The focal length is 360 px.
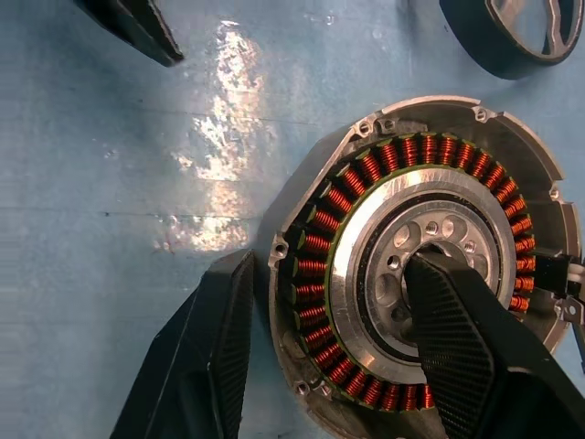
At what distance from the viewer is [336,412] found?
0.097 meters

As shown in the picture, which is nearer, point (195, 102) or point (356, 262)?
point (356, 262)

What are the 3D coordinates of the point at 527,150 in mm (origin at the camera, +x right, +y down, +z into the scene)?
(75, -22, 113)

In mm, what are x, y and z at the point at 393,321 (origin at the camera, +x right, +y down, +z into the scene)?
(29, 28, 99)

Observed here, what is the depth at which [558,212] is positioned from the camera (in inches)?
4.53

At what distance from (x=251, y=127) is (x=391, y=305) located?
7.2 cm

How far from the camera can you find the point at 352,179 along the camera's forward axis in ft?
0.315

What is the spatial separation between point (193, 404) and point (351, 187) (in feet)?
0.205

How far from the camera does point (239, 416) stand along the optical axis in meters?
0.078

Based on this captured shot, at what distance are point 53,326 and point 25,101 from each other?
6.5 cm

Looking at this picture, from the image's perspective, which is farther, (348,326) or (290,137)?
(290,137)

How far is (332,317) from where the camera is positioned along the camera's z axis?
0.096 meters

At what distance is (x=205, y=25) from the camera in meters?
0.120

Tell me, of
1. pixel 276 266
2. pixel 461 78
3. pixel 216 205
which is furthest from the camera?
pixel 461 78

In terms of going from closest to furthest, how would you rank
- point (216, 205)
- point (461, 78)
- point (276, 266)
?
point (276, 266) < point (216, 205) < point (461, 78)

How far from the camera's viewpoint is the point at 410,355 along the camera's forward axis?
10.2 centimetres

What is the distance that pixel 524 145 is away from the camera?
0.113 m

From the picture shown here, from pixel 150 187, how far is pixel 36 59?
4.9cm

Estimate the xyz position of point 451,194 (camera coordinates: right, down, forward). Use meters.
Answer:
(0.045, -0.007, 0.101)

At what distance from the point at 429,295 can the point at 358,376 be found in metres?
0.032

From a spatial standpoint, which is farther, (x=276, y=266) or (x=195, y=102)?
(x=195, y=102)

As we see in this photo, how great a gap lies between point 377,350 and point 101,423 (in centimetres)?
8.0

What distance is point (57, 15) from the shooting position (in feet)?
0.349
